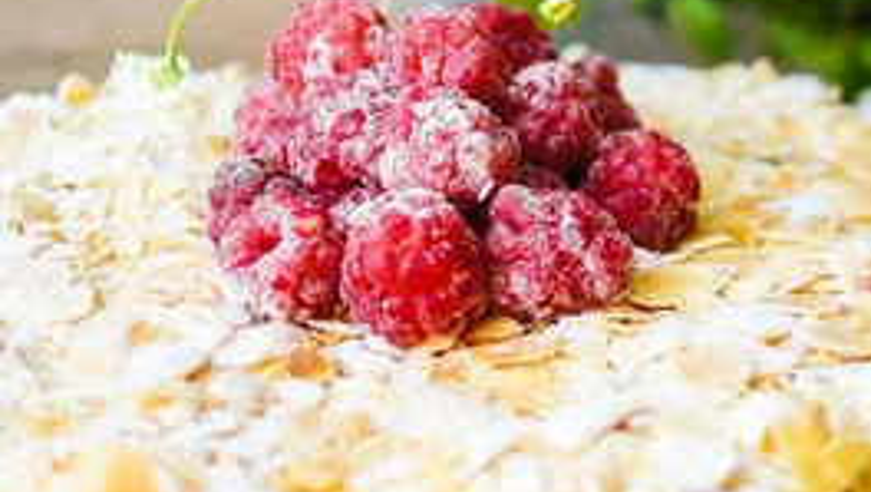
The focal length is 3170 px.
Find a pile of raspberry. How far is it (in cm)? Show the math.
Position in the image: (437, 173)
Edges: (219, 173), (694, 179)
Apparent size = sqrt((694 - 219)^2 + (179 - 173)^2) = 475 px
True size ≈ 7.5 cm
Distance = focal length * true size / apparent size = 3170 * 7.5 / 475 = 50.1 cm
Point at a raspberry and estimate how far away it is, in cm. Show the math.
Position in the image: (414, 269)
Edges: (377, 199), (447, 335)
Apparent size = sqrt((447 - 377)^2 + (335 - 199)^2) = 153 px
True size ≈ 2.3 cm
Distance = focal length * true size / apparent size = 3170 * 2.3 / 153 = 47.7 cm
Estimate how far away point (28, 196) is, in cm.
53.8
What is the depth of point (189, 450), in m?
0.452
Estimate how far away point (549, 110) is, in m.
0.515
